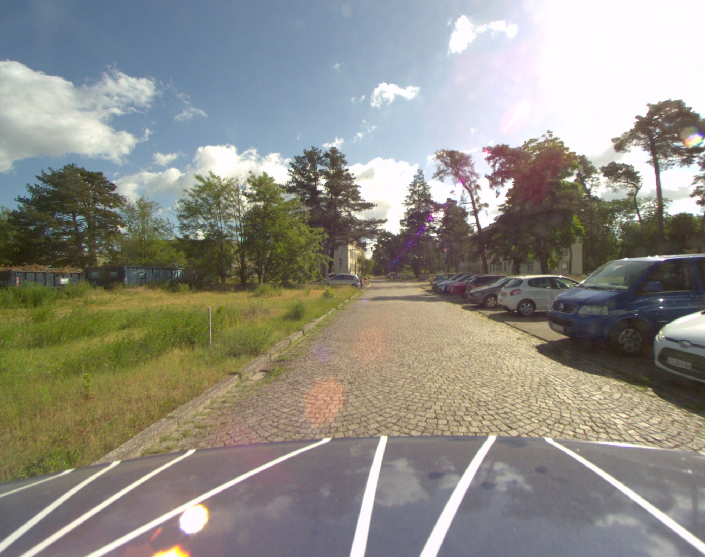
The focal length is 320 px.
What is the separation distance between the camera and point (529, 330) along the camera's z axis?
948 centimetres

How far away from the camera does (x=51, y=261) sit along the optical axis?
55.2 m

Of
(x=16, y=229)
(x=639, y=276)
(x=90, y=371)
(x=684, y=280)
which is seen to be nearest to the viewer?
(x=90, y=371)

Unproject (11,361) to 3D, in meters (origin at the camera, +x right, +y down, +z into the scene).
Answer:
(-5.80, 1.42, 6.17)

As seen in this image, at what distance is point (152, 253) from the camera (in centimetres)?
5827

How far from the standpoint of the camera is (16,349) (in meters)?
7.12

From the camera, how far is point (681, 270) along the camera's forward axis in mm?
5490

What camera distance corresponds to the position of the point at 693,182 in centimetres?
4568

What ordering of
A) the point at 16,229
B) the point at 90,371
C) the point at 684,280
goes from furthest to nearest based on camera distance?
the point at 16,229, the point at 684,280, the point at 90,371

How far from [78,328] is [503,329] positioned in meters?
11.1

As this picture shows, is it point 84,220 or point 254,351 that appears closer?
point 254,351

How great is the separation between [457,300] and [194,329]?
16.6 m

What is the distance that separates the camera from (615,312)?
5500 millimetres

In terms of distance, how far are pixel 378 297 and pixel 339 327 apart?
1092 cm

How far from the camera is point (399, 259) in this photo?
232 feet

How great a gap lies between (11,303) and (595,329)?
1974 centimetres

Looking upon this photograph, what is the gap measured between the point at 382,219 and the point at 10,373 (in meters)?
47.1

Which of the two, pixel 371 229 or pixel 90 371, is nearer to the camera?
pixel 90 371

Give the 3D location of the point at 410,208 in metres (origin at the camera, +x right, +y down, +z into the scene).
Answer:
(13.54, -16.00, 71.90)

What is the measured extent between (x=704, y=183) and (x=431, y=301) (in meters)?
58.9

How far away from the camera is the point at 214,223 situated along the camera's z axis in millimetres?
26457

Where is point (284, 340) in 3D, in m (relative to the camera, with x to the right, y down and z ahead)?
(-1.58, 1.49, 7.91)

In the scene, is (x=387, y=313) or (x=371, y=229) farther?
(x=371, y=229)
